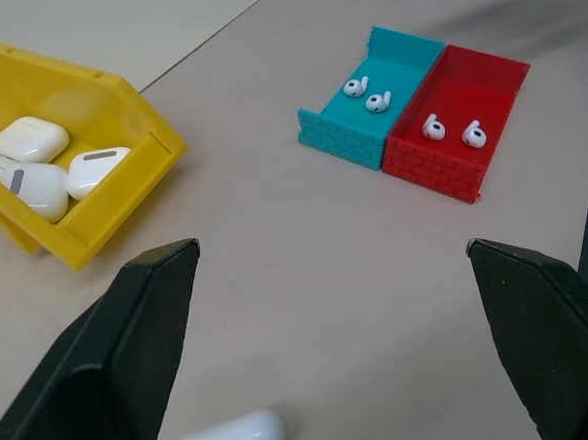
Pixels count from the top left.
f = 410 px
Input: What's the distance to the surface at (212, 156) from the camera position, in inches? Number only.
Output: 12.7
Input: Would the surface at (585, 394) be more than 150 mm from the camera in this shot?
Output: No.
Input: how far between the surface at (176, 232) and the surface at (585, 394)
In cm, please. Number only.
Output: 25.0
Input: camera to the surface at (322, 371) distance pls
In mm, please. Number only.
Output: 217
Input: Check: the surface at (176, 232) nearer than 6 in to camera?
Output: No.
